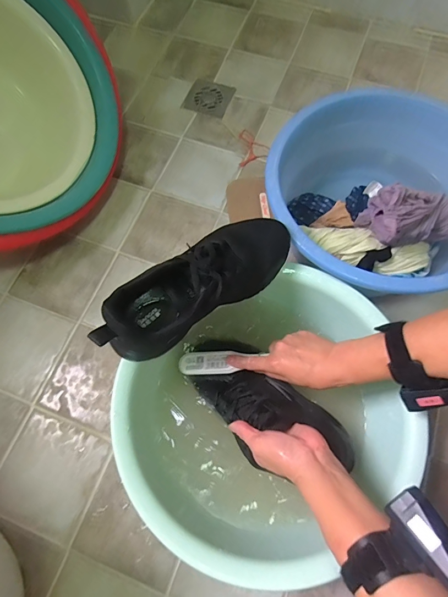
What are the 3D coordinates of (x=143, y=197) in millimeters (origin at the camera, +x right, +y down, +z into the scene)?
(-163, -206, 737)

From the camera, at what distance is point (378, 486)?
18.49 inches

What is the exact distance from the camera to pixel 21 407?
59.6 cm

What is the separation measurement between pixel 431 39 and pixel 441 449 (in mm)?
947

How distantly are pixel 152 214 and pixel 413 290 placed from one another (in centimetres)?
49.0

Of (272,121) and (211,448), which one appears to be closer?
(211,448)

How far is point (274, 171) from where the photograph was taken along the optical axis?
1.829 ft

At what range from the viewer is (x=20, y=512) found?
541 mm

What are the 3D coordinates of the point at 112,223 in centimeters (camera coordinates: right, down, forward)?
(-22.0, -14.8, 71.5)

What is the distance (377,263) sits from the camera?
0.57 metres

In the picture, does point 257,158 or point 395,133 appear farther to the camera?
point 257,158

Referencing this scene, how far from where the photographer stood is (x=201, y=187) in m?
0.75

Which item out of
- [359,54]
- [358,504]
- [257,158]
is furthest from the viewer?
[359,54]

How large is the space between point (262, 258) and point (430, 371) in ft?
0.77

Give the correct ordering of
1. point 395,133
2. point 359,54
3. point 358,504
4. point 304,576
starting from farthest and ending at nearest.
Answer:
point 359,54
point 395,133
point 304,576
point 358,504

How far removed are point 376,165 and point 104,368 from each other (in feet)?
2.00

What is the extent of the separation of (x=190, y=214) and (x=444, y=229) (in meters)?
0.44

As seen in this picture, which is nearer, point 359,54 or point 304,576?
point 304,576

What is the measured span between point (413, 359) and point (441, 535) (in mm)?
151

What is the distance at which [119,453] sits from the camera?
17.40 inches

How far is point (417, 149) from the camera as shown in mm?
633

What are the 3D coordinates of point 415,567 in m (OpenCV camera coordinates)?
(0.160, 0.225, 0.304)

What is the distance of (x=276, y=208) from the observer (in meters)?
0.53
